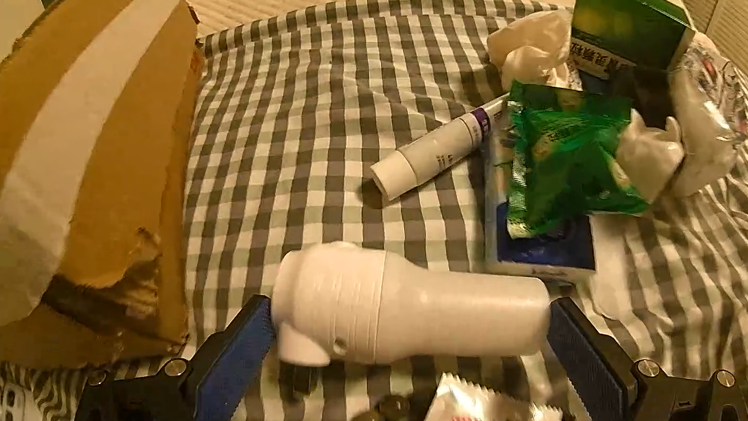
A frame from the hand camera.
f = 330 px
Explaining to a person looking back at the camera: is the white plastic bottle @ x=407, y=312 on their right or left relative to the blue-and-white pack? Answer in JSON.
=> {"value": "right"}
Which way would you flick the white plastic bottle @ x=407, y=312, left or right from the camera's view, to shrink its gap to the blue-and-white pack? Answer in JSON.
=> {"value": "right"}
